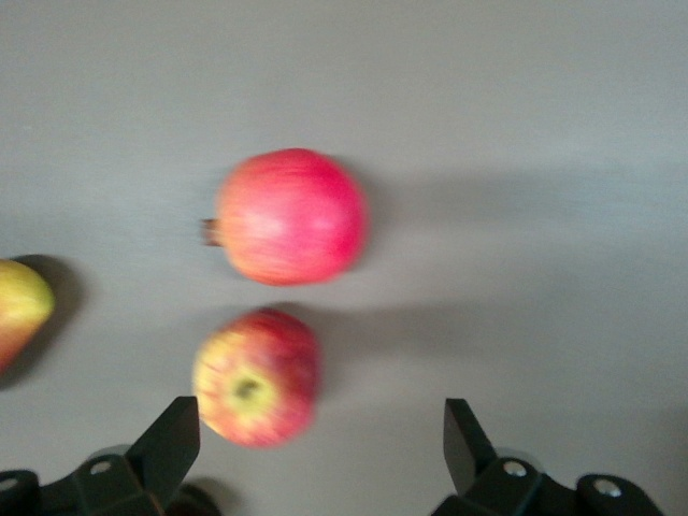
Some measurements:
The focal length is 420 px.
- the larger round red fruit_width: 74 mm
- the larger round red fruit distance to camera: 190 mm
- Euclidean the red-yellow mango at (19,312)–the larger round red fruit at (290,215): 172 mm
